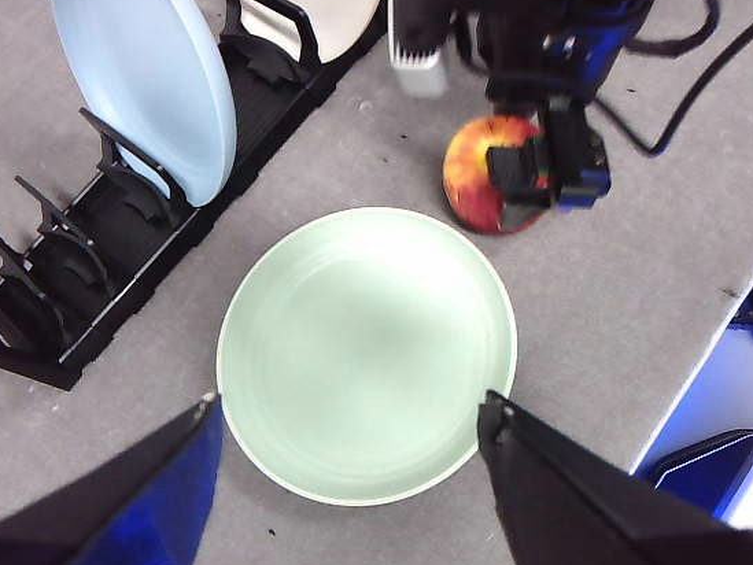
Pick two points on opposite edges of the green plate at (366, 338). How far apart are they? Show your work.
Physical size ≈ 20.3 cm
Edges: (288, 489), (440, 222)
Apparent size = sqrt((440 - 288)^2 + (489 - 222)^2) = 307 px
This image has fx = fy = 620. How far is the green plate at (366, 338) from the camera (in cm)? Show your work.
Distance from the camera = focal length * physical size / apparent size = 620 * 20.3 / 307 = 41.0 cm
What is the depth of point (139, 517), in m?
0.091
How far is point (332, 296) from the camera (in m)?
0.455
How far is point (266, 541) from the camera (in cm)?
40.2
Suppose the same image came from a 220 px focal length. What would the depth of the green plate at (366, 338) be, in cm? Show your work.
Distance from the camera = focal length * physical size / apparent size = 220 * 20.3 / 307 = 14.5 cm
